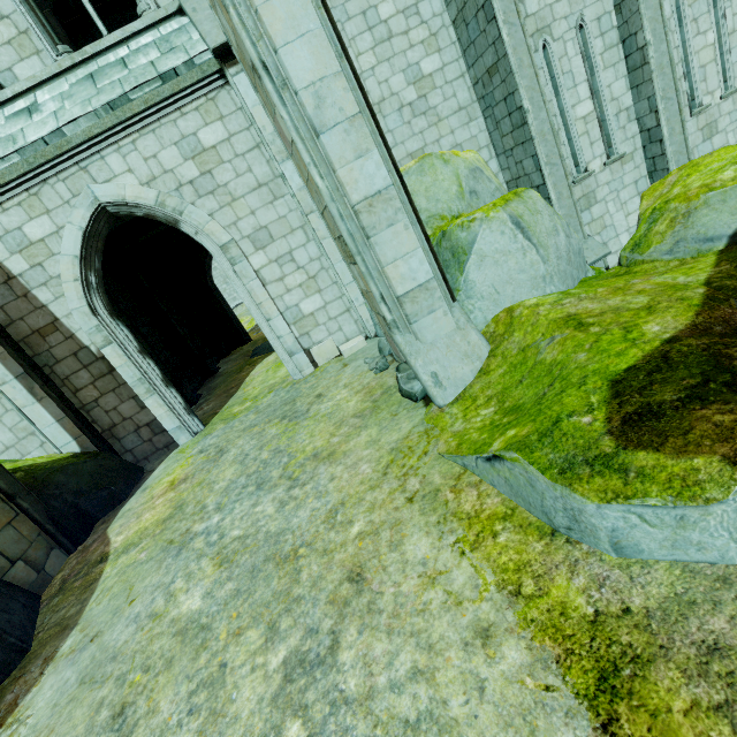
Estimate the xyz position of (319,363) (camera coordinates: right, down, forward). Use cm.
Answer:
(-113, -12, 852)

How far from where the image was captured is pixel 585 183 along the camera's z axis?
9086 mm

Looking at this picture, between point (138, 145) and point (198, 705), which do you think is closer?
point (198, 705)

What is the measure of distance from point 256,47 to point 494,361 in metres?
3.92

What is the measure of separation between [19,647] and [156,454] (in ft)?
14.8

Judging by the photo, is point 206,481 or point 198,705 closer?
point 198,705

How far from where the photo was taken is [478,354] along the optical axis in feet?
14.1

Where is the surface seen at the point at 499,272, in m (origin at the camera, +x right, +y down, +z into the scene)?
(1.70, -1.25, 4.78)

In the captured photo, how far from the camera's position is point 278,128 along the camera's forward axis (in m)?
4.87

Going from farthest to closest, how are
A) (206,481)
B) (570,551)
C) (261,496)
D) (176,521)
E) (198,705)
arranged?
(206,481), (176,521), (261,496), (198,705), (570,551)

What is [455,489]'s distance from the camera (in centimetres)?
311

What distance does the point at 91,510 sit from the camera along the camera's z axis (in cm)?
666

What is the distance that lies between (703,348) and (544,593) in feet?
6.47

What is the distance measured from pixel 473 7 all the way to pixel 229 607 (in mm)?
11032

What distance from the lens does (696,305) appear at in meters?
3.02

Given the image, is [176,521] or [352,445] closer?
[352,445]

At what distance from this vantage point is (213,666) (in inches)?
108

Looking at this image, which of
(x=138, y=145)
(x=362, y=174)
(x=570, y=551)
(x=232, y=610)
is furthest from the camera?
(x=138, y=145)

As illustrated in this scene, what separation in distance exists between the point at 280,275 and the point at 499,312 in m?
4.99

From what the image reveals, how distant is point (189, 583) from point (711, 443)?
444 cm

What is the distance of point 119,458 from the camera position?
780cm

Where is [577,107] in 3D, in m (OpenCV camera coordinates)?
(4.86, -6.07, 8.57)

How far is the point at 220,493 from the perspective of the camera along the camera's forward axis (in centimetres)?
522
